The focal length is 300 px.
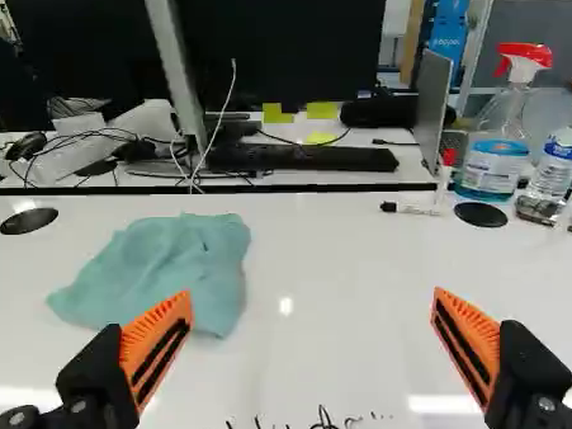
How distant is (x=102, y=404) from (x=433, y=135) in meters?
0.721

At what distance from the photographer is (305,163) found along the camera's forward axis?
71.1cm

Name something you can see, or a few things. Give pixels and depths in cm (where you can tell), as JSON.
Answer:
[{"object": "spray bottle", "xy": [496, 131], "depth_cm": 51.1}, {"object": "water bottle", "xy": [563, 150]}, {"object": "green towel", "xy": [164, 269], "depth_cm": 40.2}]

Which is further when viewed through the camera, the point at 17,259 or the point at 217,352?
the point at 17,259

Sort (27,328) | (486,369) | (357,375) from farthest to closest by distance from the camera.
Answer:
(27,328) > (357,375) > (486,369)

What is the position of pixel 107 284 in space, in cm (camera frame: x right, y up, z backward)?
(-23.1, -9.2, -40.4)

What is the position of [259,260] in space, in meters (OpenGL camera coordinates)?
(-0.039, -0.071, -0.457)

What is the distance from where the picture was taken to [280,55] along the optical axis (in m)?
0.653

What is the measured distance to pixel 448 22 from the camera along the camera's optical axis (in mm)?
5019

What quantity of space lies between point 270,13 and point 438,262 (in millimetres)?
552

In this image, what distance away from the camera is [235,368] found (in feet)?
1.023

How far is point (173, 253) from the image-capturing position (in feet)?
1.386

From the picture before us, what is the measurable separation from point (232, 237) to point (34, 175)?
51.5 cm

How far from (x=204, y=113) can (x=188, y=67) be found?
10.7 cm

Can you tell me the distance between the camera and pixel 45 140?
0.761m

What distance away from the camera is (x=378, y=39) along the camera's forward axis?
633 millimetres

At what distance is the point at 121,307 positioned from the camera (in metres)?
0.372

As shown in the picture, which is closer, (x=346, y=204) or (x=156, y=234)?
(x=156, y=234)
